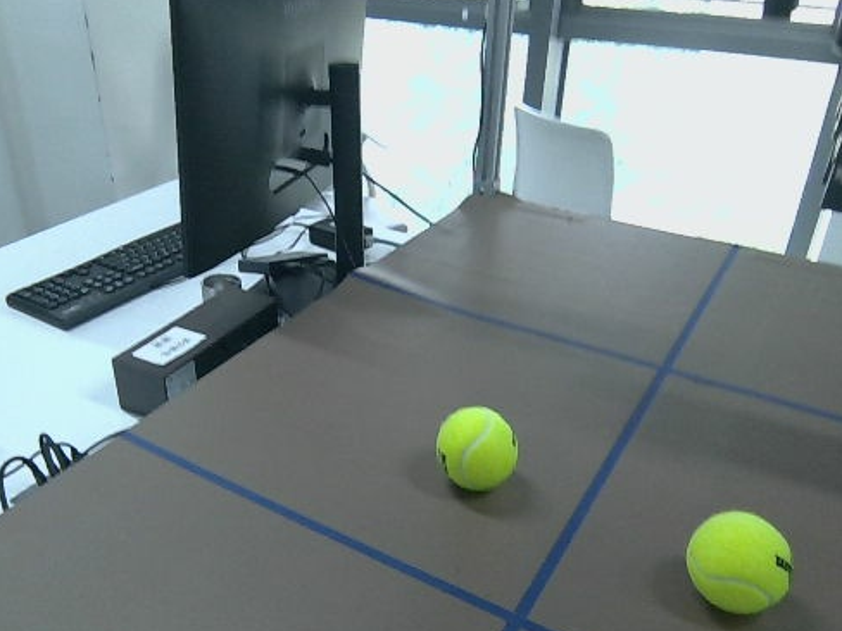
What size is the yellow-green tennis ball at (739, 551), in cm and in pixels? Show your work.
Real size ≈ 6.9 cm
Endpoints: (739, 511), (739, 612)
Size in the image = 612 - 511 = 101 px
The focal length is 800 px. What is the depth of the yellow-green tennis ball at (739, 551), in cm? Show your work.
Depth = focal length * real size / size in the image = 800 * 6.9 / 101 = 54.7 cm
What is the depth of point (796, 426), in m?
0.768
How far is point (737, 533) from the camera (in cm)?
55.0
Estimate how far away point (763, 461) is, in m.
0.723
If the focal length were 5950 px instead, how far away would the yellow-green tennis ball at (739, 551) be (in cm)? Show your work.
Depth = focal length * real size / size in the image = 5950 * 6.9 / 101 = 406.5 cm
